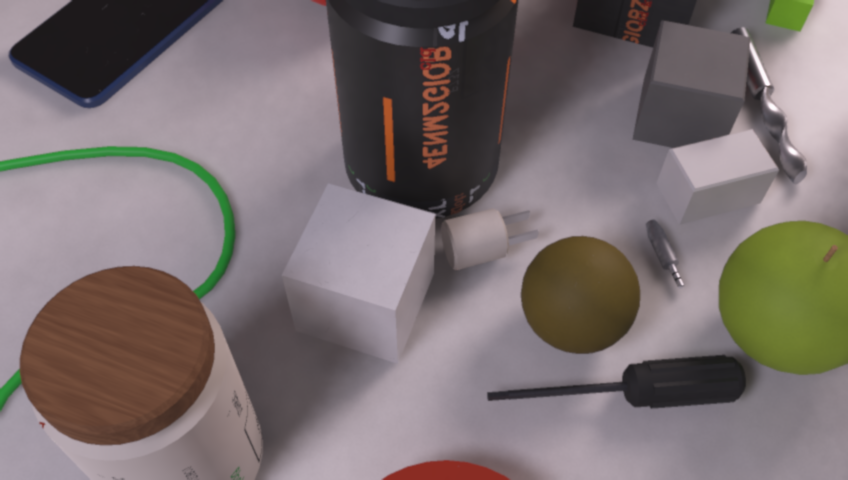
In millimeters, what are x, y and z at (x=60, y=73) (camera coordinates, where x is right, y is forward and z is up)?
(-218, 533, 100)

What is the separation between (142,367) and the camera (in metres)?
0.31

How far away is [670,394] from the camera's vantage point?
413mm

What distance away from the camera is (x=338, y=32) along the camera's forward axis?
393 mm

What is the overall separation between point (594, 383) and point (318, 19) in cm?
29.4

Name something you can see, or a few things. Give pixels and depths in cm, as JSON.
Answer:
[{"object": "plug", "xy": [663, 250], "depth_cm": 46.6}]

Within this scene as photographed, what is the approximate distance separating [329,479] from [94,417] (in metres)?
0.14

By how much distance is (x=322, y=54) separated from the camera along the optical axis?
1.818 feet

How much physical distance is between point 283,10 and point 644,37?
0.23 metres

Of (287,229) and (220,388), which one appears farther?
(287,229)

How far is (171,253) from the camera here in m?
0.47

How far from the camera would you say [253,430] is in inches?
15.22

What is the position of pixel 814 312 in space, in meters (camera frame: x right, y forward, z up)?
(0.170, 0.387, -0.032)

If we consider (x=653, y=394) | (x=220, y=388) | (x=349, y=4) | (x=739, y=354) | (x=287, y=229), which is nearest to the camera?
(x=220, y=388)

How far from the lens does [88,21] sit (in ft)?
1.83

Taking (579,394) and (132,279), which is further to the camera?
(579,394)

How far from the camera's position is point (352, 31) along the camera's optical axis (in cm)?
38.0

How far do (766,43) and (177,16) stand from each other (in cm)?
37.1
